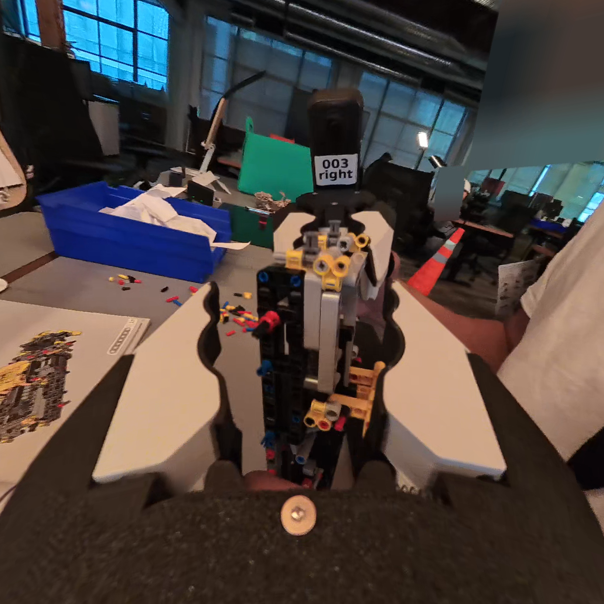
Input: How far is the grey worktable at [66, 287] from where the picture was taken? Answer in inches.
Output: 18.8 in
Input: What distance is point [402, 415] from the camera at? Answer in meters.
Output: 0.070 m
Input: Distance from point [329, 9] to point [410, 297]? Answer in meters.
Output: 6.282 m
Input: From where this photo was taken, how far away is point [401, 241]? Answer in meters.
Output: 3.773 m
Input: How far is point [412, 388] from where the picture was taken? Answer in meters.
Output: 0.077 m
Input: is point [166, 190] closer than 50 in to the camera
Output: yes
